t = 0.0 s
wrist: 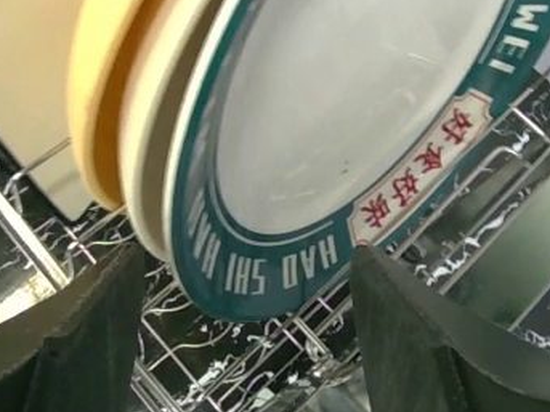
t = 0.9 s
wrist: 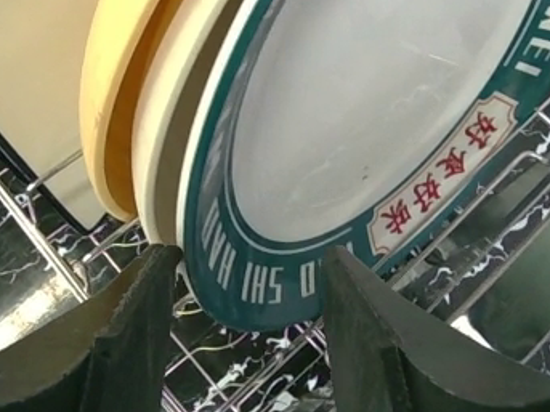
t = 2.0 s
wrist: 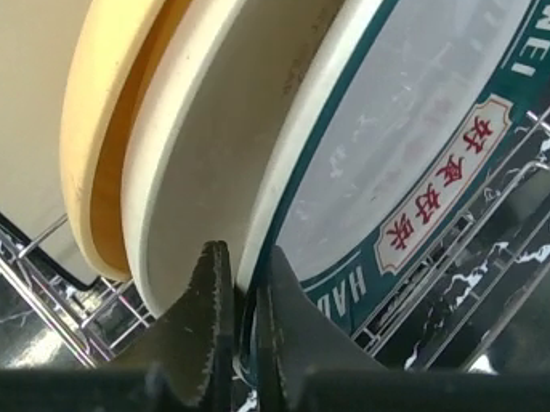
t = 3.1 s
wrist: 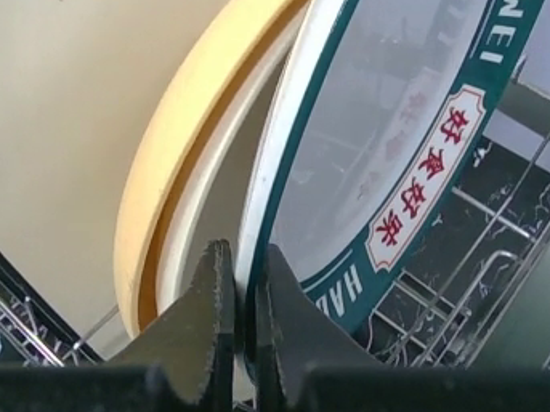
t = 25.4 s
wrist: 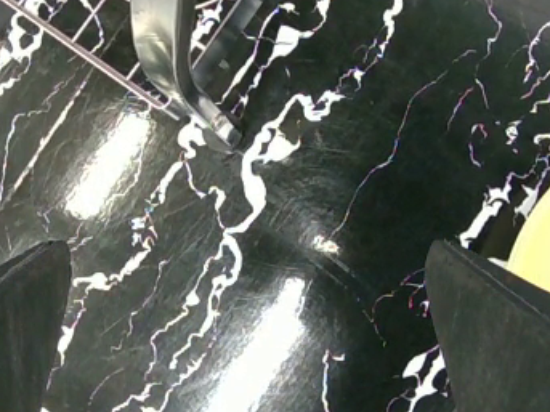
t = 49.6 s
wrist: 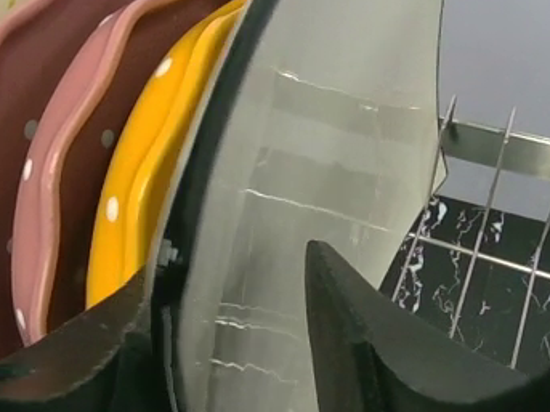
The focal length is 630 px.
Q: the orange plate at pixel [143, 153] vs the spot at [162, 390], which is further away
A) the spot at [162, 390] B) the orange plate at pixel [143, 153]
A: B) the orange plate at pixel [143, 153]
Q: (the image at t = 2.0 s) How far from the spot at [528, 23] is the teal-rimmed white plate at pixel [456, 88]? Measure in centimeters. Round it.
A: 4 centimetres
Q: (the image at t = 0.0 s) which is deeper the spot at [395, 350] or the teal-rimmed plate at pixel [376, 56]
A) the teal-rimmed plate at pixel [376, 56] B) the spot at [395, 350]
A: A) the teal-rimmed plate at pixel [376, 56]
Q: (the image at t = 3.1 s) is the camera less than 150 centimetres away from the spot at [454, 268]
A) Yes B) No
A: A) Yes
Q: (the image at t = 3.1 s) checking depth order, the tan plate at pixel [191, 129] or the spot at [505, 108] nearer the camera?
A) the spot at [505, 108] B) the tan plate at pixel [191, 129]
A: B) the tan plate at pixel [191, 129]
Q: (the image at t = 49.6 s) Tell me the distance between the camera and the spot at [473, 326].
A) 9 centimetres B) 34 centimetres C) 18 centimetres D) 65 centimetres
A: D) 65 centimetres
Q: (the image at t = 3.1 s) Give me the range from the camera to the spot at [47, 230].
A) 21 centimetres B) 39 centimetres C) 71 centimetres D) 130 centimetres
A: A) 21 centimetres
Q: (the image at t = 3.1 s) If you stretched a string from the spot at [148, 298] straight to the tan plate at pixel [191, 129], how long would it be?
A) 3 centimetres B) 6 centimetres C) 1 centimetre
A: B) 6 centimetres
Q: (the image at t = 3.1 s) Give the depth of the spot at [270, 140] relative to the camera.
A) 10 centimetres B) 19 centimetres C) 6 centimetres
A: A) 10 centimetres
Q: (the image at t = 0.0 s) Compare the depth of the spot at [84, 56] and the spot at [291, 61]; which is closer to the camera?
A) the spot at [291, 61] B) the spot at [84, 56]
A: B) the spot at [84, 56]
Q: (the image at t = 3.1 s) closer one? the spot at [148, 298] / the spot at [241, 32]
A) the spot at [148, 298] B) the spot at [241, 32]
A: B) the spot at [241, 32]
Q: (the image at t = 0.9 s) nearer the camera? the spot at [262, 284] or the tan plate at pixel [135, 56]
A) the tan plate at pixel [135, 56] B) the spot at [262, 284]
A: A) the tan plate at pixel [135, 56]
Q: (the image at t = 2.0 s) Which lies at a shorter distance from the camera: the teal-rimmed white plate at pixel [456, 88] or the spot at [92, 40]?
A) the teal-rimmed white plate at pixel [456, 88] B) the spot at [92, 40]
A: B) the spot at [92, 40]
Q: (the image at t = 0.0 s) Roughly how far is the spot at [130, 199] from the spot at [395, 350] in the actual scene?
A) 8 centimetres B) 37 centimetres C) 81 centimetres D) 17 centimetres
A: A) 8 centimetres
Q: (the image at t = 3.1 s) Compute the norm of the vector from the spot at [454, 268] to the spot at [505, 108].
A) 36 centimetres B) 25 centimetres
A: A) 36 centimetres
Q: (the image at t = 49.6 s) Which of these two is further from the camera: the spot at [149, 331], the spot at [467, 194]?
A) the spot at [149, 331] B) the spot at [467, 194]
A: B) the spot at [467, 194]
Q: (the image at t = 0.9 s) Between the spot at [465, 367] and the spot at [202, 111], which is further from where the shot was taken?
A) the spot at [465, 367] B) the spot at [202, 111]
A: B) the spot at [202, 111]
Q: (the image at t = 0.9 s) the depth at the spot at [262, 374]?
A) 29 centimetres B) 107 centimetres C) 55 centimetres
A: C) 55 centimetres
